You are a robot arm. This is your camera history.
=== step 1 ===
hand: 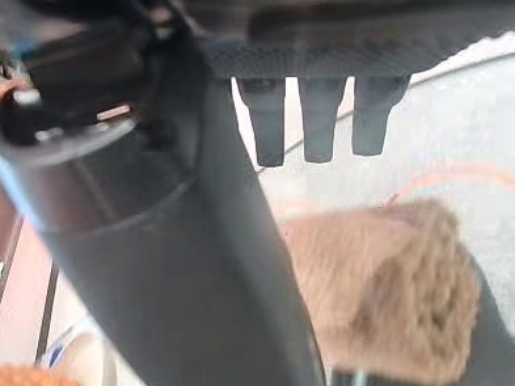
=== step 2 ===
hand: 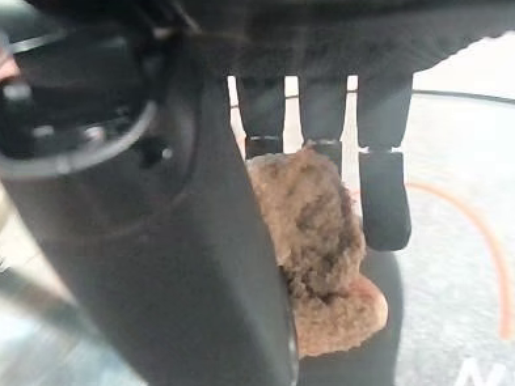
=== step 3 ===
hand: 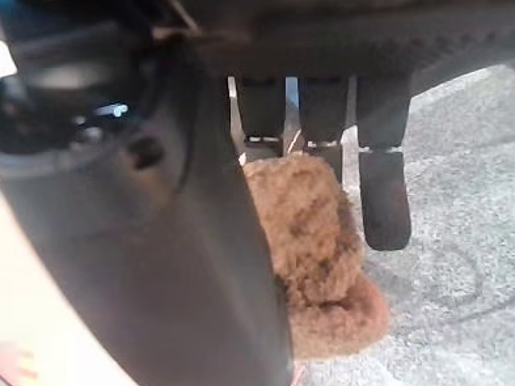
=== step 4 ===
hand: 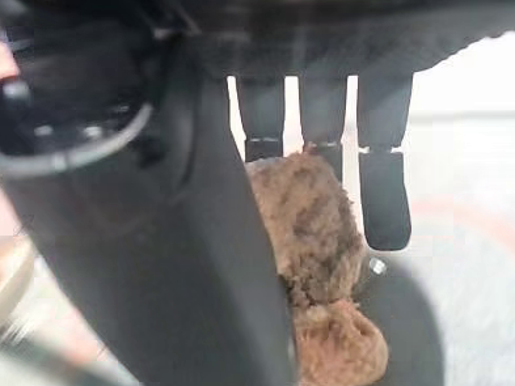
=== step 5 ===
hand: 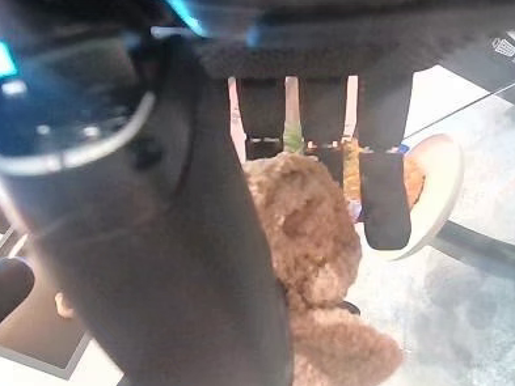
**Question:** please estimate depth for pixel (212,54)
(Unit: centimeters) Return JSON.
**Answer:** {"answer_cm": 6.4}

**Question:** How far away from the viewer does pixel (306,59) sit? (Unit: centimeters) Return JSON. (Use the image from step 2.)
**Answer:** {"answer_cm": 6.7}

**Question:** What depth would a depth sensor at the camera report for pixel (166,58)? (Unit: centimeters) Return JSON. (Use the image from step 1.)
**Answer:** {"answer_cm": 5.3}

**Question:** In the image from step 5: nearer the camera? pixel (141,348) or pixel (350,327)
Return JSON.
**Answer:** {"answer": "pixel (141,348)"}

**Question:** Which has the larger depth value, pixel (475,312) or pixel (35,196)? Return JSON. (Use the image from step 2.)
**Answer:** {"answer": "pixel (475,312)"}

